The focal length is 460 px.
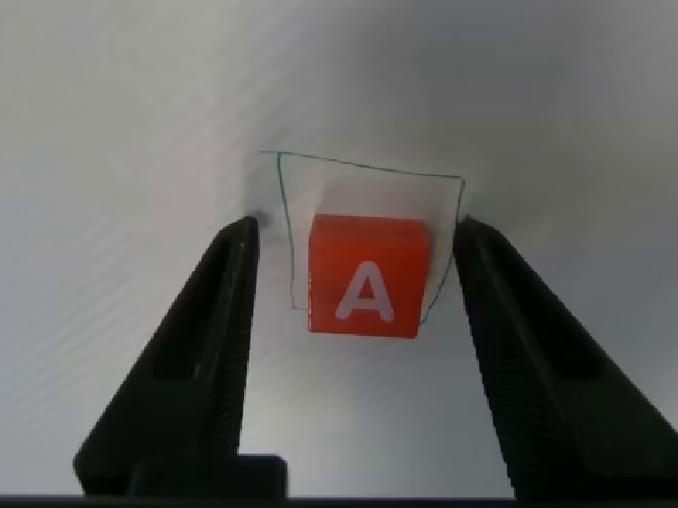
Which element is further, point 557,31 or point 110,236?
point 110,236

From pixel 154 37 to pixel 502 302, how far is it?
0.095 meters

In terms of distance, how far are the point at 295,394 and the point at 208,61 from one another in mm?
105

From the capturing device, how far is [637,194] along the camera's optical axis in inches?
4.53

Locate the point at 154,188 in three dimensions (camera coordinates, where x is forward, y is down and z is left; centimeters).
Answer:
(11.9, -1.7, 4.9)

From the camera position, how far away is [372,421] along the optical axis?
0.157 metres

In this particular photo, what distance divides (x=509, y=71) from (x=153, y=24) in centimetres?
8.0

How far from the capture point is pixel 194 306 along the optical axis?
91 millimetres

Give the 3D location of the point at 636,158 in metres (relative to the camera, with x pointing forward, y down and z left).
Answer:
(0.111, -0.023, -0.070)

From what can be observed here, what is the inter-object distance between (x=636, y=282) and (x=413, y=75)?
83 millimetres

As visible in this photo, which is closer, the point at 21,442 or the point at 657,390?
the point at 657,390

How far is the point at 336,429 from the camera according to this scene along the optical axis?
6.30 inches

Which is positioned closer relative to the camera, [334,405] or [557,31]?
[557,31]

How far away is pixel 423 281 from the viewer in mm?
113

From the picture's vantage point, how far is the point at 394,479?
0.171 metres

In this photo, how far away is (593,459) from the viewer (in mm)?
66

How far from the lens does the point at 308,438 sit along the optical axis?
0.534 feet
